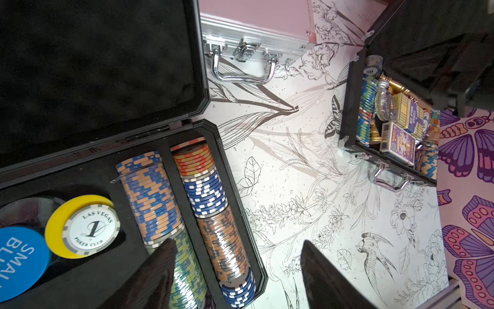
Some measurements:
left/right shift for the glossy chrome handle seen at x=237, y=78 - left 0.3cm
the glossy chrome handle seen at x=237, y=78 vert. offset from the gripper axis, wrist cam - up 6.1cm
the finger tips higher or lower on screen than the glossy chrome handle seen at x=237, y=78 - lower
